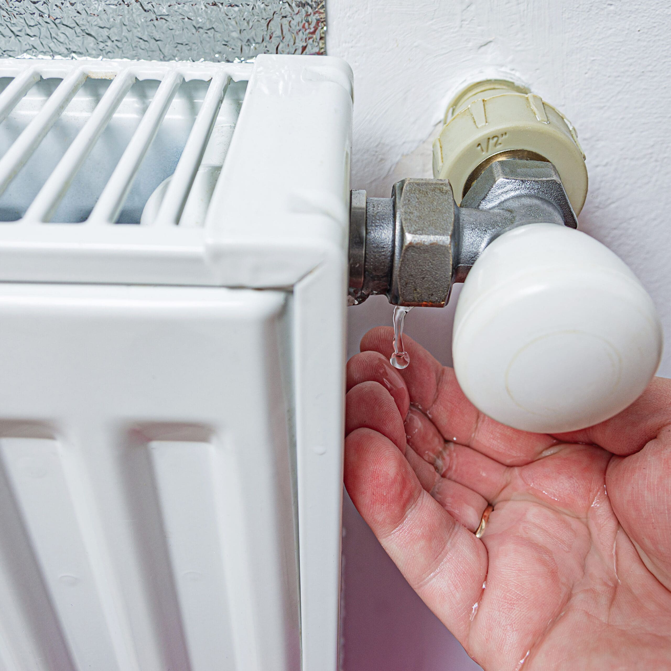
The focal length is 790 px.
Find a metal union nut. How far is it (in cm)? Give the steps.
Position in the image: (423, 243)
Edge pixels: (420, 304), (427, 180)
Apparent size = √((427 - 420)² + (304 - 180)²) = 124 px
Actual size ≈ 2.9 cm
Distance from the camera = focal length · actual size / apparent size = 790 · 2.9 / 124 = 18.5 cm
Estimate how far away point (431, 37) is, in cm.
24.0
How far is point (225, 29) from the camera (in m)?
0.239
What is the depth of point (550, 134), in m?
0.213
